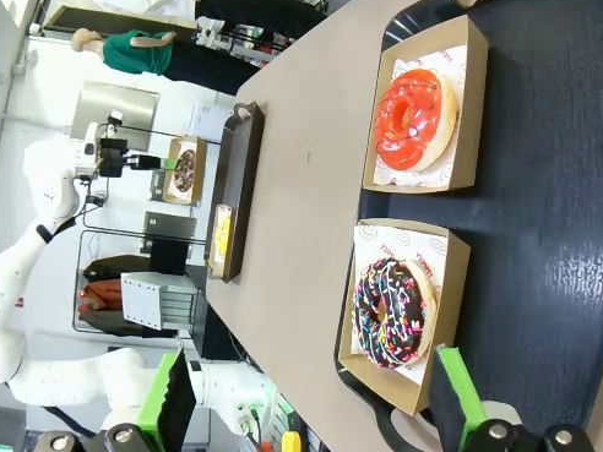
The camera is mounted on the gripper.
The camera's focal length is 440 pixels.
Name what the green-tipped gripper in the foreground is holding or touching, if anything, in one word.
Box
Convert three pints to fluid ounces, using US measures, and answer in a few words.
48 US fluid ounces
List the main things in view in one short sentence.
There are donuts in cardboard boxes, black trays, a table, robot arms, hanging clothes and a person in a green top.
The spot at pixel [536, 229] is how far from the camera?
It's about 11in away.
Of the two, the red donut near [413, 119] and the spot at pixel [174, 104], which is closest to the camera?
The red donut near [413, 119] sits closer.
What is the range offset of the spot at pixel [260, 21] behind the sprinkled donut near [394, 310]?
Just about 89in.
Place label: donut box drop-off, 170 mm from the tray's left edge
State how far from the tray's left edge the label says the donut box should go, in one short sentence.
The label says the donut box should go 170 mm from the tray's left edge.
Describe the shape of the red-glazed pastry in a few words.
Round ring
